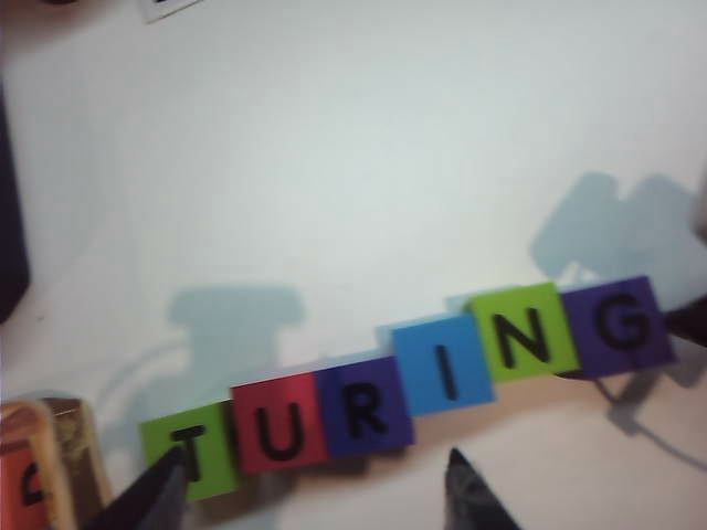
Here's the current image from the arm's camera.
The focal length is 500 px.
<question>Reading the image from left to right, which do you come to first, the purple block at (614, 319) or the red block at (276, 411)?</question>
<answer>The red block</answer>
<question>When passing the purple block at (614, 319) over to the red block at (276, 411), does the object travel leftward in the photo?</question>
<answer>Yes</answer>
